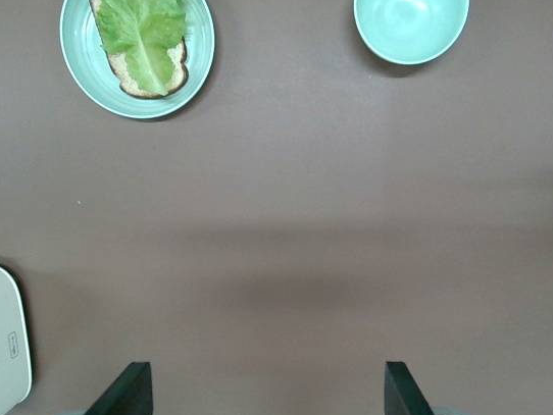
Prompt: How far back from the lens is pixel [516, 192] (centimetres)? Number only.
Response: 53.9

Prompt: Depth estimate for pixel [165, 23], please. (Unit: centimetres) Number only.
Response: 51.7

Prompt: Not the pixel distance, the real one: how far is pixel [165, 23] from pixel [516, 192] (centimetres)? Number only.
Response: 52.4

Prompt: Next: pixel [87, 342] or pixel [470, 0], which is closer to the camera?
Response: pixel [470, 0]

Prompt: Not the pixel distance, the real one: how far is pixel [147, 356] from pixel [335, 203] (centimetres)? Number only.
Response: 37.6

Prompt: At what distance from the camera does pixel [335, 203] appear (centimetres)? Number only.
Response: 55.9

